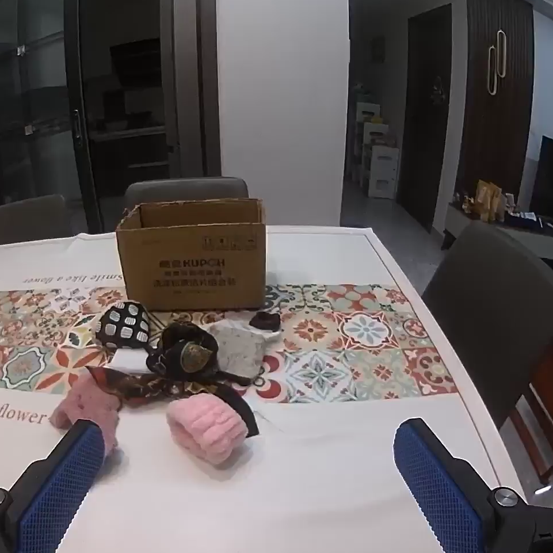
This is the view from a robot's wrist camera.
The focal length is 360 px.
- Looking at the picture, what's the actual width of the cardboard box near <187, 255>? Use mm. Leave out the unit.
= 229
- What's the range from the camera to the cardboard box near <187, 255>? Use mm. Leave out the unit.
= 531
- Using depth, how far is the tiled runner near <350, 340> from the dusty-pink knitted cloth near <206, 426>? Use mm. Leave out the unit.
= 281
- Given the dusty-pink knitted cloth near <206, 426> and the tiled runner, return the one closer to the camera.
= dusty-pink knitted cloth
